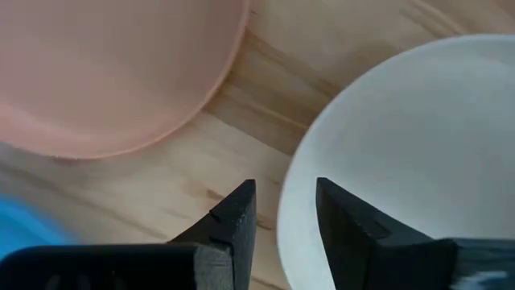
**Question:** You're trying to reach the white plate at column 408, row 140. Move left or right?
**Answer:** Confirmed: right.

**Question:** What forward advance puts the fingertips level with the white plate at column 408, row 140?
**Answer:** About 0.060 m.

